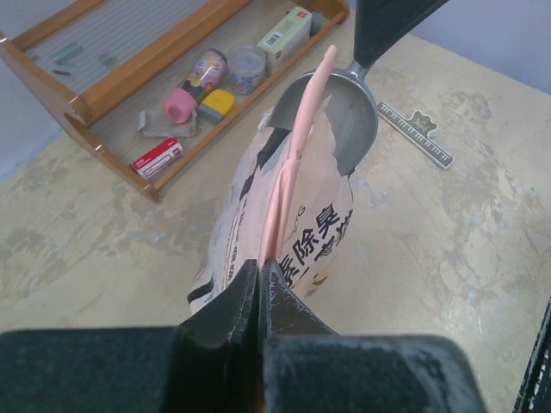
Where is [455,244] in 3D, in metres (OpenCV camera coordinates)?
(0.237, 0.048, 0.448)

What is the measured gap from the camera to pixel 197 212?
462 millimetres

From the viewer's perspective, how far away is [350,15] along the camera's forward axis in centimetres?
64.7

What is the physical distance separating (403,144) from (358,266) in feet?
0.697

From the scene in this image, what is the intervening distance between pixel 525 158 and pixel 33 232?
2.367 feet

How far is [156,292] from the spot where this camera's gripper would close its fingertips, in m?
0.313

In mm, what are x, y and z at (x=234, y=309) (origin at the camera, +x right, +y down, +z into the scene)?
(-12, 27, 90)

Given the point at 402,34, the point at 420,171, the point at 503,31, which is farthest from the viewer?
the point at 503,31

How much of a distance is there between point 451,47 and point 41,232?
75.8 centimetres

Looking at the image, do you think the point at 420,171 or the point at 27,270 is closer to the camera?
the point at 27,270

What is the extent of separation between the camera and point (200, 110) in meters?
0.510

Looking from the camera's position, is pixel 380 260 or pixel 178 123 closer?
pixel 380 260

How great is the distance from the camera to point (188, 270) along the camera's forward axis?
0.427 meters

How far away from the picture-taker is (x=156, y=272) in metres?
0.425

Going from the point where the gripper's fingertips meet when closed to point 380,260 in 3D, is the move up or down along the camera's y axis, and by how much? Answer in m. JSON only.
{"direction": "down", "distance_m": 0.042}

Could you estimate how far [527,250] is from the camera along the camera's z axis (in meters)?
0.446

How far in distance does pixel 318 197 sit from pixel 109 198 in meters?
0.360

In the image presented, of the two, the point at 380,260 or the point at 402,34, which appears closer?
the point at 402,34

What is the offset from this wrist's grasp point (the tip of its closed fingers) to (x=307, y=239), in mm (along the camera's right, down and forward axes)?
(27, -4, 81)

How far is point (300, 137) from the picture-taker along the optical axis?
158 millimetres

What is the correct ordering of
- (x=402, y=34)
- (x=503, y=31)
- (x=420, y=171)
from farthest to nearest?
(x=503, y=31) > (x=420, y=171) > (x=402, y=34)

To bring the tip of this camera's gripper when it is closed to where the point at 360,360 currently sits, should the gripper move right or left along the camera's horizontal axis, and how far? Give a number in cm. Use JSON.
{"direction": "right", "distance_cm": 1.6}

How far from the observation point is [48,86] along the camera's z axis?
0.330 metres

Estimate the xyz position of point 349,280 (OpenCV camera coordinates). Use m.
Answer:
(0.089, 0.091, 0.425)

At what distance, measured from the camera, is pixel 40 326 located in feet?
1.294

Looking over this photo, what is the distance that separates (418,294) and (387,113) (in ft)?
0.939

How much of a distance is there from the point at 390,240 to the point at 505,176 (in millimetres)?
215
